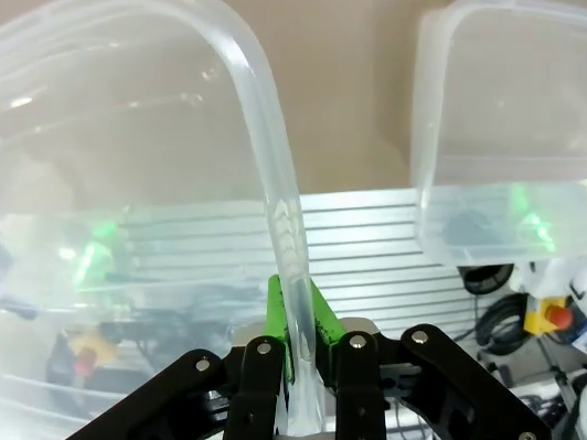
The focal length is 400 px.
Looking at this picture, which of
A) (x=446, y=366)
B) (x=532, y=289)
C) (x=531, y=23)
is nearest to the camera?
(x=446, y=366)

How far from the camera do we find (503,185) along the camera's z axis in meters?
0.38

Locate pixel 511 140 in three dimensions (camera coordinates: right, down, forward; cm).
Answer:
(21.6, -7.8, 35.1)

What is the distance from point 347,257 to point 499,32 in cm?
36.3

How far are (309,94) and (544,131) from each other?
24.3cm

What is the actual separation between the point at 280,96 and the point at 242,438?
0.29 m

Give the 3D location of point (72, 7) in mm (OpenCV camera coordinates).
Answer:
(-192, -184, 276)

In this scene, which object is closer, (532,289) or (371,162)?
(371,162)

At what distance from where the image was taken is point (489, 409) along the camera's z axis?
0.255 ft

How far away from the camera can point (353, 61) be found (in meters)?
0.31

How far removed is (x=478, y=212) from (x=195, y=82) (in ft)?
1.01

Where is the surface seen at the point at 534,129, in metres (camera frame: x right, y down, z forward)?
(0.242, -0.089, 0.344)

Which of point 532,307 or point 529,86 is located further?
point 532,307

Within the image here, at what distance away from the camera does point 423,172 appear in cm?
36.8

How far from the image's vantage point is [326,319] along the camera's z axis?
0.12 metres

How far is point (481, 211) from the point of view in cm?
39.6

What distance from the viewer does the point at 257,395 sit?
91mm

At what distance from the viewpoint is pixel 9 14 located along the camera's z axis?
279 mm

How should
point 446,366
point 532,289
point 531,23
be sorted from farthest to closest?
point 532,289, point 531,23, point 446,366

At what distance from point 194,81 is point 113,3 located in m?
0.10

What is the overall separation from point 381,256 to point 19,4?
54.3cm

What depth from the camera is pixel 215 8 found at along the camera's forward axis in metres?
0.28

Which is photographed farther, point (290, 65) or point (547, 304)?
point (547, 304)
